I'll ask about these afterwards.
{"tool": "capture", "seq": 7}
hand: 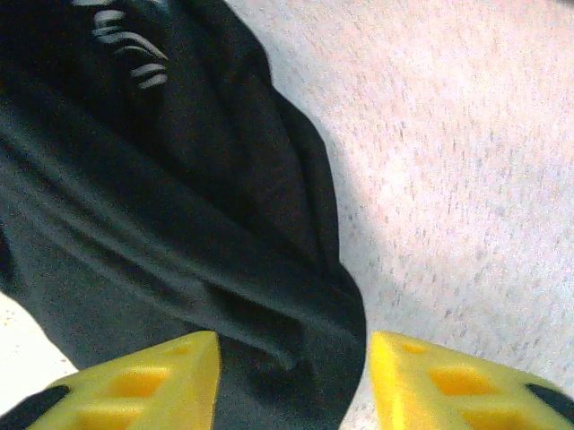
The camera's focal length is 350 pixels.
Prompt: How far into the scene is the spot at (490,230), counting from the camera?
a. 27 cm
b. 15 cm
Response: a.

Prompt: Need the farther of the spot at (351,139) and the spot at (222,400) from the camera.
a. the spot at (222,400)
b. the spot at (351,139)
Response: b.

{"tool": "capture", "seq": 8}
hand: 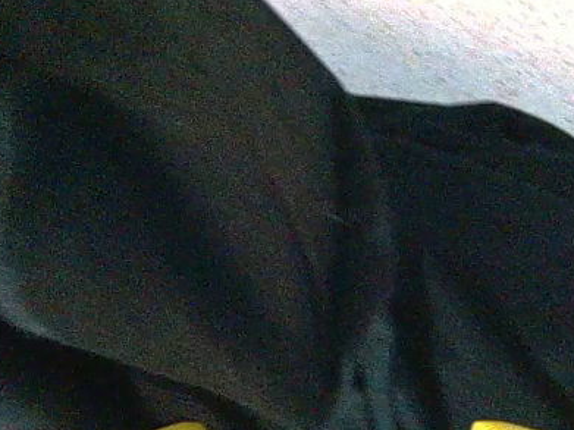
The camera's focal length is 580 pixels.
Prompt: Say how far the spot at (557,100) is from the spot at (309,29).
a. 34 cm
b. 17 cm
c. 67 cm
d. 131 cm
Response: b.

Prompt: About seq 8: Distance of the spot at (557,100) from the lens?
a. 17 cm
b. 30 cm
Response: b.

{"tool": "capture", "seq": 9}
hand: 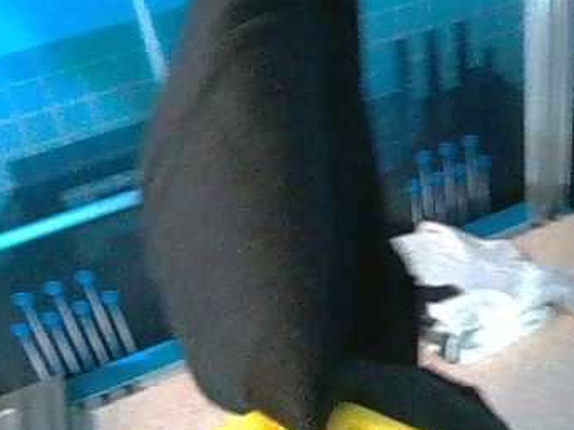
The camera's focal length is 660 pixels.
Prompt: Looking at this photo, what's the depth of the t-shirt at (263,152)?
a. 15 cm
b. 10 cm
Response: b.

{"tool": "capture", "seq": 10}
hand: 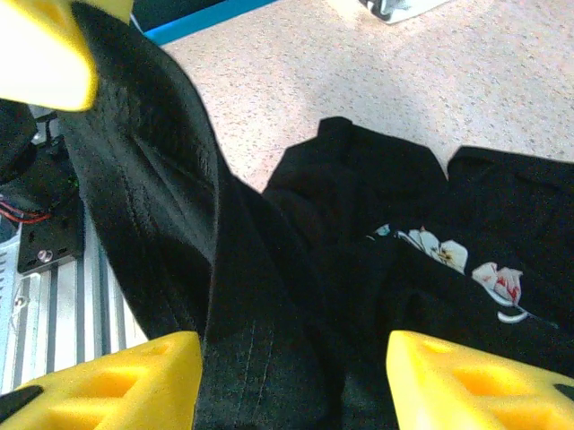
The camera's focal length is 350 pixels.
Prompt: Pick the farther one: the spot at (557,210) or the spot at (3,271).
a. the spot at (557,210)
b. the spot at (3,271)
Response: b.

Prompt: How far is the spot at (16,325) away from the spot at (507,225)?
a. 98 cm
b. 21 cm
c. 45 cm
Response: c.

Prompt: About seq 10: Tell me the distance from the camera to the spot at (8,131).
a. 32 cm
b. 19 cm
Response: a.

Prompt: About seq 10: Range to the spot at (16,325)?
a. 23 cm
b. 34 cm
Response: b.

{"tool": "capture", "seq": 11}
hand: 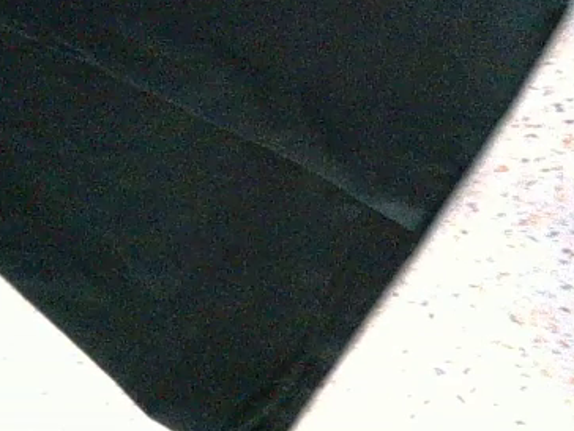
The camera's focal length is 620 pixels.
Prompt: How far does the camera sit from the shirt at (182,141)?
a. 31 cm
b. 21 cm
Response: a.

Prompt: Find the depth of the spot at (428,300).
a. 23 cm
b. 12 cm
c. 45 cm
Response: a.

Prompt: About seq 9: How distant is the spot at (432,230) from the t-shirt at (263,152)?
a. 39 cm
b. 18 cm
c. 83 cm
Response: c.

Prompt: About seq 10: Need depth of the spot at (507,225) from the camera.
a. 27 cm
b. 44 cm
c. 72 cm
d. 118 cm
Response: a.

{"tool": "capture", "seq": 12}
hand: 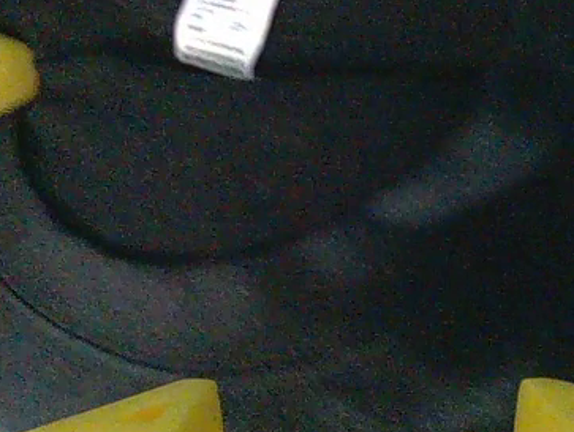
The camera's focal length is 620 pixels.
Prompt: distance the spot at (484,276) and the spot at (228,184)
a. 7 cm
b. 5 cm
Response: a.

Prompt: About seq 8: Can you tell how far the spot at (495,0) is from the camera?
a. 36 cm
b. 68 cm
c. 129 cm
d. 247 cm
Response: a.

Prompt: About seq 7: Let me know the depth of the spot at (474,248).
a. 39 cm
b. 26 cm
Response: b.

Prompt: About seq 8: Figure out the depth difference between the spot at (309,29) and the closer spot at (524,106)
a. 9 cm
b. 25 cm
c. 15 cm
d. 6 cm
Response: a.

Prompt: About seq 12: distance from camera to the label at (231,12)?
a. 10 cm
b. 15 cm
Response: b.

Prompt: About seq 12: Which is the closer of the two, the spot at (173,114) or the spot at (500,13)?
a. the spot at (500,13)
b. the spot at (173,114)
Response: a.

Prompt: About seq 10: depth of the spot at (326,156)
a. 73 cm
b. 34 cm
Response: b.

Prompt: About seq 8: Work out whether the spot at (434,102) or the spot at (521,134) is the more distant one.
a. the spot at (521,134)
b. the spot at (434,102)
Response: b.

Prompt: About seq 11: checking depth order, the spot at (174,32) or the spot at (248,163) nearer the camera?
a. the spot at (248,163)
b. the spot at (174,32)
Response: a.

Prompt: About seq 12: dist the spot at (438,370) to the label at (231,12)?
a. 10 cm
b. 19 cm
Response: a.

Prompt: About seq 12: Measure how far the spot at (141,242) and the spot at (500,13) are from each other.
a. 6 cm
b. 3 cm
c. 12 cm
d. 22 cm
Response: c.

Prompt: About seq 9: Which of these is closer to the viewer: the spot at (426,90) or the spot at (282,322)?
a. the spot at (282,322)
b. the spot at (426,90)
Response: a.

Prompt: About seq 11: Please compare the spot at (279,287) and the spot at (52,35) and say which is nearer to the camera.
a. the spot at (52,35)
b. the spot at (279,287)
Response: b.

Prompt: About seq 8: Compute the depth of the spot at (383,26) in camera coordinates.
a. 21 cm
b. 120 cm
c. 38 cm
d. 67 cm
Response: c.

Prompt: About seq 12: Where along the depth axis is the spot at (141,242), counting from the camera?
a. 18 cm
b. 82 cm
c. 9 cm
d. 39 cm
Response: a.

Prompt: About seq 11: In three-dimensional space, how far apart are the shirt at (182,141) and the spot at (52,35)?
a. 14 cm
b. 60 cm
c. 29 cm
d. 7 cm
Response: a.

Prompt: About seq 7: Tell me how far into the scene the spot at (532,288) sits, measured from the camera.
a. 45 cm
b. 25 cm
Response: b.

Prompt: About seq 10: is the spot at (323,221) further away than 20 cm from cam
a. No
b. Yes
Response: b.

